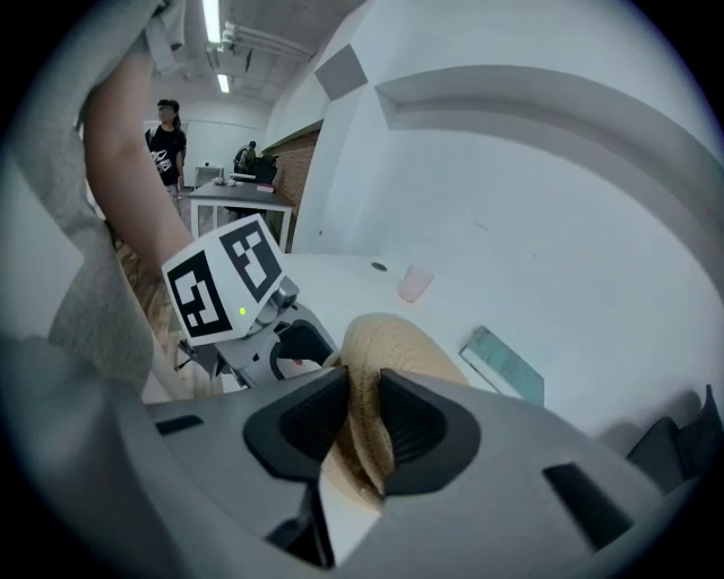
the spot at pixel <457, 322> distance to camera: 0.49 meters
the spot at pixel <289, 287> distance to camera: 0.15 meters
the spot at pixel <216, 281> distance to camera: 0.08 meters
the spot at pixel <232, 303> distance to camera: 0.08 meters
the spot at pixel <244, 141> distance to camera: 3.87 meters
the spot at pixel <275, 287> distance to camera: 0.13 meters
